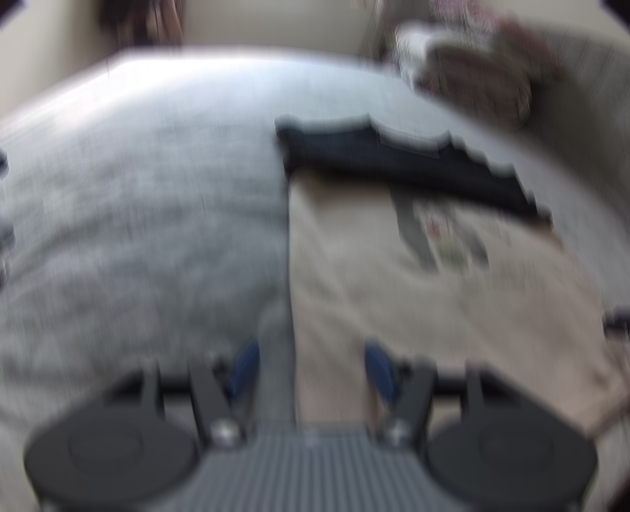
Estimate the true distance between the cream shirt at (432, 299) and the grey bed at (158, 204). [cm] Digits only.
24.2
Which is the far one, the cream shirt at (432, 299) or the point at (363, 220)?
point at (363, 220)
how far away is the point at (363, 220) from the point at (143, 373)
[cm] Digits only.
21.5
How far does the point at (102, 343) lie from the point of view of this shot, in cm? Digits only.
14.3
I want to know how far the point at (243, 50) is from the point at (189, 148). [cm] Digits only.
231.0
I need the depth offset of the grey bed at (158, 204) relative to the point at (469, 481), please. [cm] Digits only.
19.2
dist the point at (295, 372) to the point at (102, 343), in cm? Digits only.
11.9
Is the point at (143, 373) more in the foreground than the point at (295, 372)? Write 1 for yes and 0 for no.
1
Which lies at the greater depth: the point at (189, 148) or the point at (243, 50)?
point at (243, 50)
